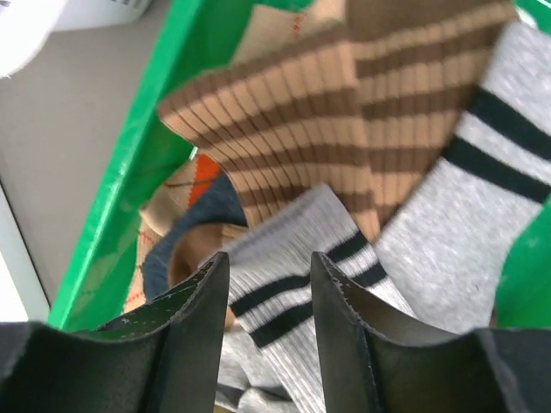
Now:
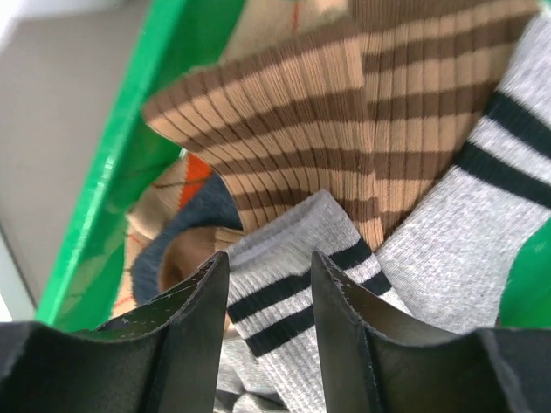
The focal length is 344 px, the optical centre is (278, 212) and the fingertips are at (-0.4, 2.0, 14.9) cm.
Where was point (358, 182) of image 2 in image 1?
[355, 176]
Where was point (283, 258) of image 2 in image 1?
[286, 251]
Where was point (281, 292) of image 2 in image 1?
[283, 286]
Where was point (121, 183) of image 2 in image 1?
[136, 180]
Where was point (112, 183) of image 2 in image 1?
[127, 179]
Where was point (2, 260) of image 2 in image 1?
[20, 260]
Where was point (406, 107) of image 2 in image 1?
[399, 107]
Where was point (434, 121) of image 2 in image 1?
[424, 119]
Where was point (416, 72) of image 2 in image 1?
[407, 75]
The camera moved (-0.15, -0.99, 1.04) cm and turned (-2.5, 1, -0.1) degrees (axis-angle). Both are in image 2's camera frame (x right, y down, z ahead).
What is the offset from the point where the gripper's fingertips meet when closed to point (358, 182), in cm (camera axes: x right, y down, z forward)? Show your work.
Same point in image 1: (355, 176)
Lens distortion: small
Without the rotation = (355, 176) rotated by (2.5, -1, 0.1) degrees = (349, 161)
Disparity in y = 161 - 182 = -21 px
Pixels from centre = 161 - 212 = -51 px
Depth = (focal length * move down - pixels from centre * move ahead) / disparity = (344 * (-0.99) - (-51) * 1.04) / (-21) = (-340.56 - (-53.04)) / (-21) = -287.52 / (-21) = 13.7 cm
Right of the camera = (x - centre x) * depth / focal length = (358 - 278) * 13.7 / 344 = 3.2 cm
Down from the camera = (y - centre y) * depth / focal length = (182 - 212) * 13.7 / 344 = -1.2 cm
Offset = (right, down, depth) - fingertips = (3.2, -1.2, 13.7) - (-0.4, 2.0, 14.9) = (3.6, -3.2, -1.2) cm
Would the fingertips close on that exact spot? no
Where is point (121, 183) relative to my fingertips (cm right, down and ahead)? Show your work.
Same point in image 1: (136, 180)
Lens distortion: small
Without the rotation = (136, 180) rotated by (2.5, -1, 0.1) degrees = (128, 164)
Disparity in y = 164 - 183 = -19 px
Pixels from centre = 164 - 212 = -48 px
Depth = (focal length * move down - pixels from centre * move ahead) / disparity = (344 * (-0.99) - (-48) * 1.04) / (-19) = (-340.56 - (-49.92)) / (-19) = -290.64 / (-19) = 15.3 cm
Right of the camera = (x - centre x) * depth / focal length = (121 - 278) * 15.3 / 344 = -7.0 cm
Down from the camera = (y - centre y) * depth / focal length = (183 - 212) * 15.3 / 344 = -1.3 cm
Offset = (right, down, depth) - fingertips = (-7.0, -1.3, 15.3) - (-0.4, 2.0, 14.9) = (-6.6, -3.3, 0.4) cm
Would the fingertips close on that exact spot? no
